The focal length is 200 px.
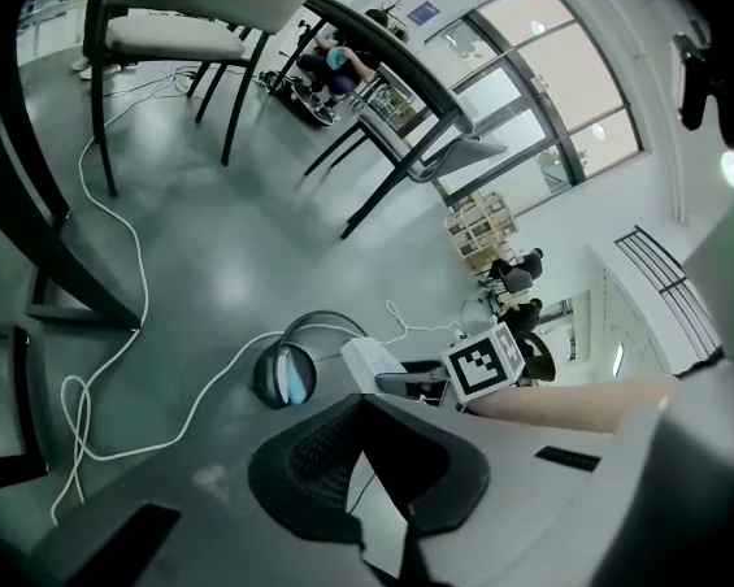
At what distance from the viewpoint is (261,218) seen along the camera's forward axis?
64.1 cm

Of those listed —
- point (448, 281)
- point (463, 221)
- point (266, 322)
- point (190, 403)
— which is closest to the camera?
point (190, 403)

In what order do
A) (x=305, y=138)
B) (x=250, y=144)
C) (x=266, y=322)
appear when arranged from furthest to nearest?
(x=305, y=138) → (x=250, y=144) → (x=266, y=322)

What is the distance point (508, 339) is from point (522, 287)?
3.15 meters

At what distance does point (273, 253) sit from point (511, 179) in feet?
13.51

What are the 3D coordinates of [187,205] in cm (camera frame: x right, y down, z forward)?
(-55.7, -28.2, 45.3)

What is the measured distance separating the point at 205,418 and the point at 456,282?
2210 millimetres

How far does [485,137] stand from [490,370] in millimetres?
4035

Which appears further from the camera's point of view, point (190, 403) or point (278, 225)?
point (278, 225)

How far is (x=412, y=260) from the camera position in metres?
1.41

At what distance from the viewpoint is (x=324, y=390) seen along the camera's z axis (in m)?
0.58

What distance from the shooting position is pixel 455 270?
215.6cm

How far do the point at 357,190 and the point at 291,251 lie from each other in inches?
31.07

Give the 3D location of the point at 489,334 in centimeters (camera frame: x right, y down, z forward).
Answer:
(14.1, 4.6, 20.5)

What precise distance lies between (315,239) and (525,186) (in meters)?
4.07

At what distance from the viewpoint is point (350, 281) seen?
850 mm

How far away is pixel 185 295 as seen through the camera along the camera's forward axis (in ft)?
1.28

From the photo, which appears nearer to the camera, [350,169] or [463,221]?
[350,169]

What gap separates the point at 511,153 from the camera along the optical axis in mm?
2553

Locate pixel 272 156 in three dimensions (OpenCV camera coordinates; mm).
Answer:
(-451, -670, 786)

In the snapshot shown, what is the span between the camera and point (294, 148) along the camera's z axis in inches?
36.40

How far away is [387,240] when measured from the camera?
1.25 metres
